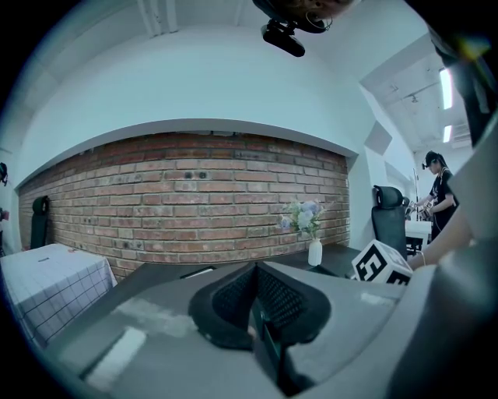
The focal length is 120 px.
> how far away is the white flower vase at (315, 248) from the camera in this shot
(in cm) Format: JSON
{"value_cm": 47.3}
